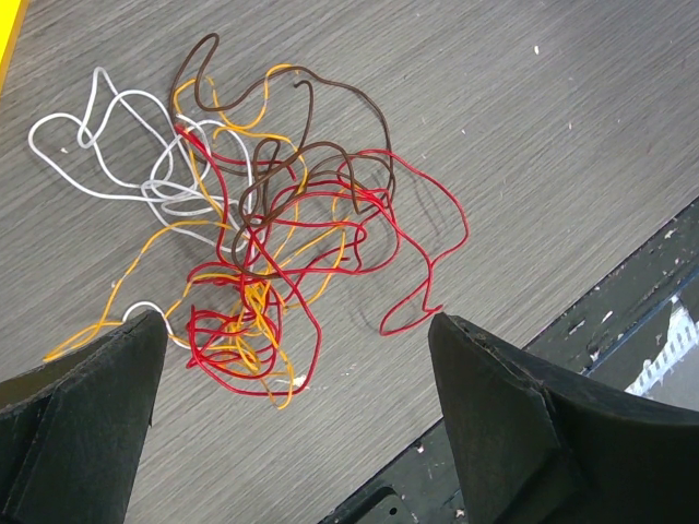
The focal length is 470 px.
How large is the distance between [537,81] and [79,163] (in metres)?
0.301

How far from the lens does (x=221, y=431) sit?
286 mm

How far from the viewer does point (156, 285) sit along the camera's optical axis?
10.06 inches

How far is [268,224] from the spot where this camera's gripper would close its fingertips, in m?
0.123

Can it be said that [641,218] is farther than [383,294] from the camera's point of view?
Yes

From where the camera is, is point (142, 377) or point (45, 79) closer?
point (142, 377)

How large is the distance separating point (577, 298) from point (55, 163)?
0.379 m

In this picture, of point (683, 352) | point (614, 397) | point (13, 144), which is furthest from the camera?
point (683, 352)

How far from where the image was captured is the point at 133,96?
0.234 metres

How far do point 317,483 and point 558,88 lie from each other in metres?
0.326

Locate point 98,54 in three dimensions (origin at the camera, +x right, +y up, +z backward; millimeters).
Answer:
(-125, 104, -225)

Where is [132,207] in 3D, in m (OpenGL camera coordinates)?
(-0.116, 0.029, -0.243)

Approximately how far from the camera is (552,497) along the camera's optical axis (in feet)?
0.266

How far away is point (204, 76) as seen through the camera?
248 mm

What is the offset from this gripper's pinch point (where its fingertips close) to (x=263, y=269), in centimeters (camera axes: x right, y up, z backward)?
(-3.7, 1.4, -13.0)

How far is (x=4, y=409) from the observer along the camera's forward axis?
0.069 meters

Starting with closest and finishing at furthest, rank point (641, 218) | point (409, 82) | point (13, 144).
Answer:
point (13, 144) < point (409, 82) < point (641, 218)

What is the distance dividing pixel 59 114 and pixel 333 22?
0.157 metres

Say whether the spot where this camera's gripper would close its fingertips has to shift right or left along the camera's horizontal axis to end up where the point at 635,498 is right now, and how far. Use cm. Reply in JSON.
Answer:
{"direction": "right", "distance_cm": 5.2}

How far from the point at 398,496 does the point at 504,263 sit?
0.186 meters

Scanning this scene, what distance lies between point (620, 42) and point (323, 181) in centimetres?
26.2

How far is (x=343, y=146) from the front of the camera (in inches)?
11.32

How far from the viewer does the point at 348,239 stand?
0.301 m

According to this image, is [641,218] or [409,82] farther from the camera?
[641,218]

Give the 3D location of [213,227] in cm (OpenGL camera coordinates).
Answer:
(-7.8, 2.0, -26.3)

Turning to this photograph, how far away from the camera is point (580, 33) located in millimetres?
348

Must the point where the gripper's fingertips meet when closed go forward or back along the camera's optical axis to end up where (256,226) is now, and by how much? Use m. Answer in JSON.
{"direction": "forward", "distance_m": 0.114}
